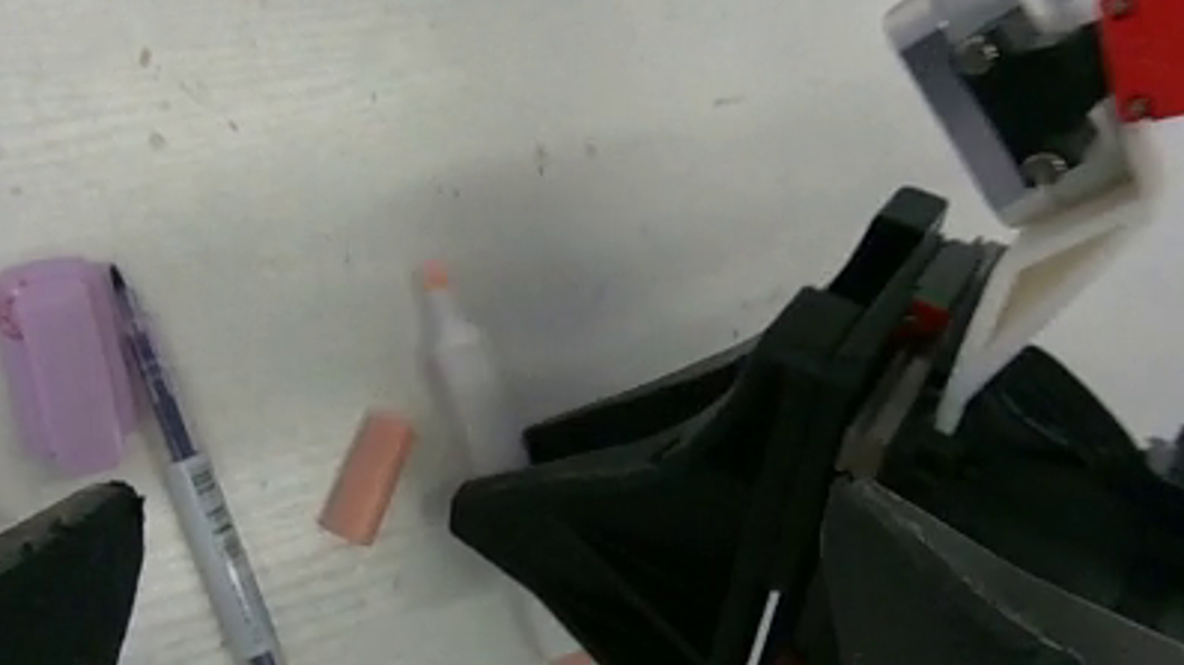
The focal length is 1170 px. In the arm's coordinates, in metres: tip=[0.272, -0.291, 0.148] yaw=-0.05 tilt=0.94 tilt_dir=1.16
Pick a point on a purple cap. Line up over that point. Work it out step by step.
Purple cap: pixel (55, 323)
Going straight down, the gripper lands at: (260, 430)
Error right in the image ~ -0.045 m
Error up in the image ~ 0.024 m
Image right, in the arm's axes = (cos(yaw), sin(yaw)) = (cos(-0.05), sin(-0.05)) = (0.999, -0.050)
Image up, in the arm's axes = (-sin(yaw), cos(yaw)) = (0.050, 0.999)
Move = error right * image right + error up * image up = -0.045 * (0.999, -0.050) + 0.024 * (0.050, 0.999) = (-0.044, 0.026) m
Target = tip + move = (0.272, -0.291) + (-0.044, 0.026) = (0.228, -0.265) m
Length of the move = sqrt((-0.044)**2 + 0.026**2) = 0.051 m
Lined up before the move (within 0.02 m)? 0.051 >= 0.02, so no
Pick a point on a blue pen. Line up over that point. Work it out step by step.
Blue pen: pixel (201, 508)
Going straight down, the gripper lands at: (260, 430)
Error right in the image ~ -0.014 m
Error up in the image ~ -0.018 m
Image right, in the arm's axes = (cos(yaw), sin(yaw)) = (cos(-0.05), sin(-0.05)) = (0.999, -0.050)
Image up, in the arm's axes = (-sin(yaw), cos(yaw)) = (0.050, 0.999)
Move = error right * image right + error up * image up = -0.014 * (0.999, -0.050) + (-0.018) * (0.050, 0.999) = (-0.015, -0.017) m
Target = tip + move = (0.272, -0.291) + (-0.015, -0.017) = (0.257, -0.308) m
Length of the move = sqrt((-0.015)**2 + (-0.017)**2) = 0.023 m
Lined up before the move (within 0.02 m)? 0.023 >= 0.02, so no
